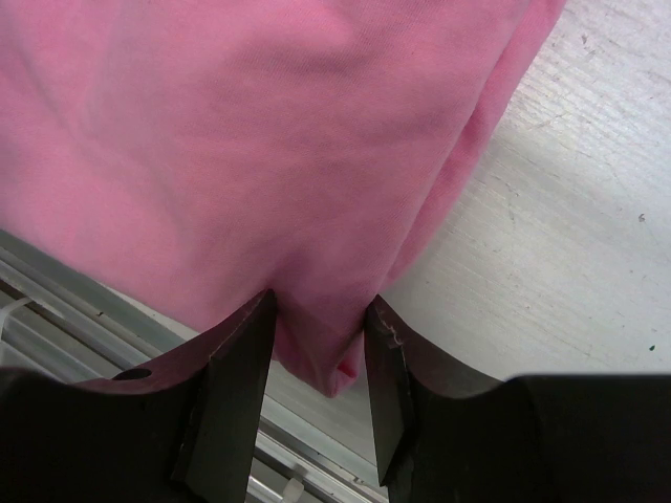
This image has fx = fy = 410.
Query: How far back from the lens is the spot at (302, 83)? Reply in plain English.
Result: The distance from the camera to the spot at (302, 83) is 114 mm.
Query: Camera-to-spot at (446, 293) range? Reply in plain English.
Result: The spot at (446, 293) is at a depth of 143 mm.
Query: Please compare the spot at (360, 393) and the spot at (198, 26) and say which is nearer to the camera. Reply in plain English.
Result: Out of the spot at (360, 393) and the spot at (198, 26), closest to the camera is the spot at (198, 26).
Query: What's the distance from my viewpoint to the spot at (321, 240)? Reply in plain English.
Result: The camera is separated from the spot at (321, 240) by 130 mm.
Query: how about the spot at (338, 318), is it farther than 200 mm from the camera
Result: No.
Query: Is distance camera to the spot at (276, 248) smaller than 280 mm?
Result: Yes.
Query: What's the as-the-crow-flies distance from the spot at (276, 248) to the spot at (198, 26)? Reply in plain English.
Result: From the spot at (276, 248) to the spot at (198, 26) it is 68 mm.
